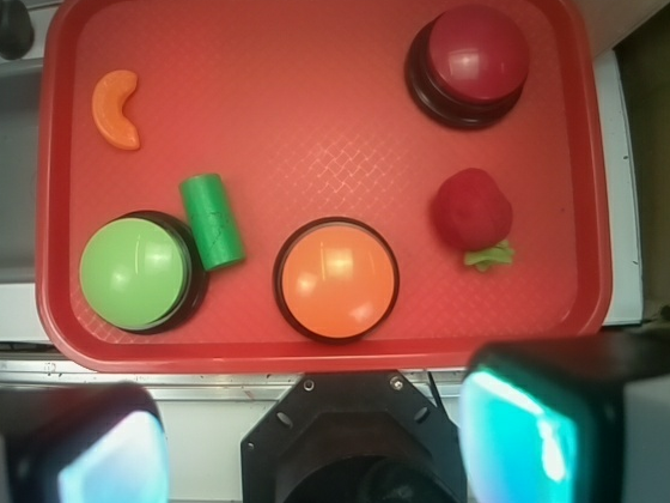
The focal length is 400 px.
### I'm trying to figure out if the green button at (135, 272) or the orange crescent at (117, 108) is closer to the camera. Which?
The green button.

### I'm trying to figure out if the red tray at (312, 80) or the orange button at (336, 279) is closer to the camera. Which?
The orange button.

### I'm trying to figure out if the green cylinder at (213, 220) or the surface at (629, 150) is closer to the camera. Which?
The green cylinder at (213, 220).

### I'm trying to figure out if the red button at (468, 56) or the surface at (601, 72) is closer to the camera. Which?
The red button at (468, 56).

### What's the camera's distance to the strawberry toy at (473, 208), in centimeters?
Approx. 26.9 cm.

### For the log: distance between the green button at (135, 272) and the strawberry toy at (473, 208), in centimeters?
Approx. 22.4 cm.

